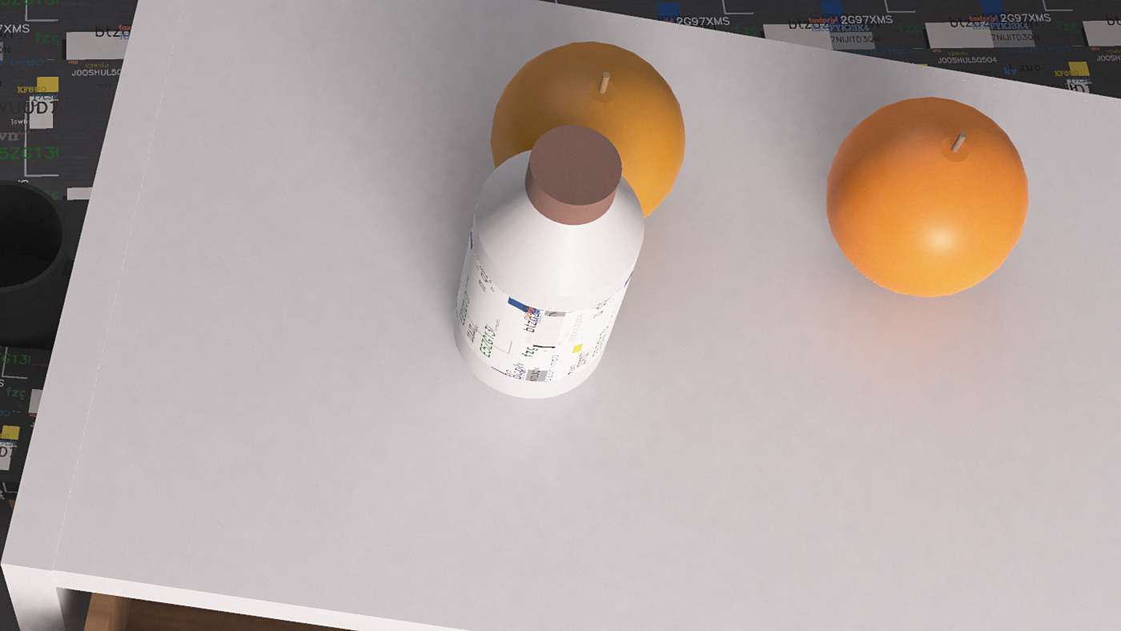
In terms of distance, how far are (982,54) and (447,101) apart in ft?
5.260

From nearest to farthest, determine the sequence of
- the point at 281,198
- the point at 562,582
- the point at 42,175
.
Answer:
the point at 562,582
the point at 281,198
the point at 42,175

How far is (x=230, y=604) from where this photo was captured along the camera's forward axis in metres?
0.714

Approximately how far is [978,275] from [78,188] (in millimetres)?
1467

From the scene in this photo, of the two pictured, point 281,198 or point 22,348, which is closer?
point 281,198

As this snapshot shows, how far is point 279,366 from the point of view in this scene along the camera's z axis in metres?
0.748

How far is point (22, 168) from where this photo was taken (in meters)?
2.081

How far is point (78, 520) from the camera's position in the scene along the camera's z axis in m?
0.711

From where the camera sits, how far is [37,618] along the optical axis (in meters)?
0.749

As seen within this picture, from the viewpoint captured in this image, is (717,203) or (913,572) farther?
(717,203)

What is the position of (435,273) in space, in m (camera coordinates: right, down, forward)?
(-0.047, -0.016, 0.774)

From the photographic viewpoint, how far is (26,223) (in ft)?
4.028

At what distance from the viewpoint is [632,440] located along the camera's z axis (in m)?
0.754

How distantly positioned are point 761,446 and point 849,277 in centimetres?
8.3

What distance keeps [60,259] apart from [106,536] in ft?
1.613

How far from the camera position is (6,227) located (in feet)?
4.041

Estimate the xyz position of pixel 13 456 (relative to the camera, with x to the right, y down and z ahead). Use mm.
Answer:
(-312, 80, 1178)
